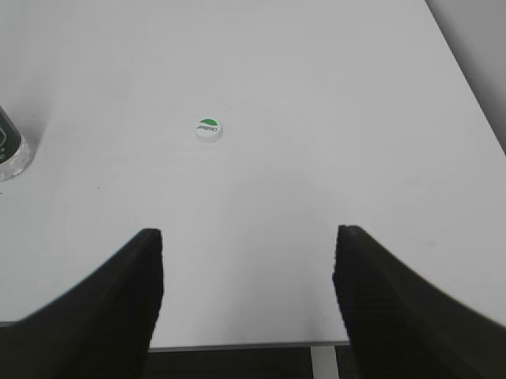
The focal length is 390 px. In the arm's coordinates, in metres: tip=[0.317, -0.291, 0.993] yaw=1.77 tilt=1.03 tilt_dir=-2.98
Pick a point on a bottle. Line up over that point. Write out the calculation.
Bottle: pixel (14, 149)
Spot straight below the gripper: (229, 372)
Offset right in the image ≈ -0.219 m
Offset up in the image ≈ 0.204 m
Image right, in the arm's axes = (cos(yaw), sin(yaw)) = (cos(1.77), sin(1.77)) = (-0.198, 0.980)
Image up, in the arm's axes = (-sin(yaw), cos(yaw)) = (-0.980, -0.198)
Move = offset right × image right + offset up × image up = -0.219 × (-0.198, 0.980) + 0.204 × (-0.980, -0.198) = (-0.157, -0.255) m
Goal = tip + move = (0.317, -0.291) + (-0.157, -0.255) = (0.160, -0.546) m
Distance to move = √((-0.157)² + (-0.255)²) = 0.299 m
Lined up before the move (within 0.02 m)? 0.299 ≥ 0.02, so no
